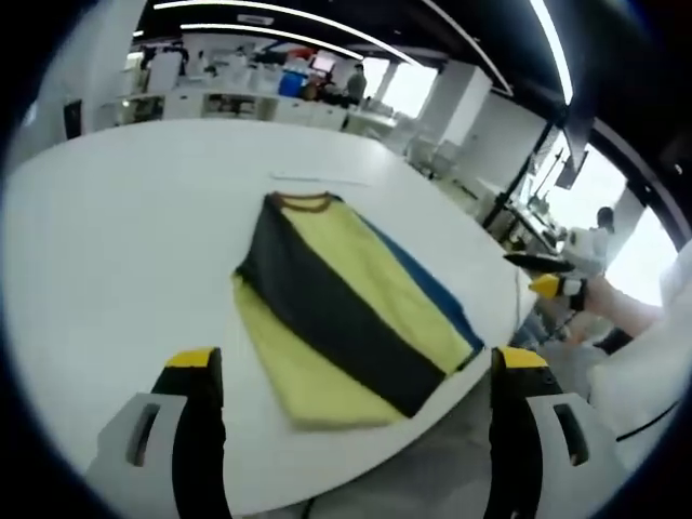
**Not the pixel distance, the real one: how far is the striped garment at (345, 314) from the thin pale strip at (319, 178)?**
0.41m

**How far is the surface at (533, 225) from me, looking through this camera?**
0.72m

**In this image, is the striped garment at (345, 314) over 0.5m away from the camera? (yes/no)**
no

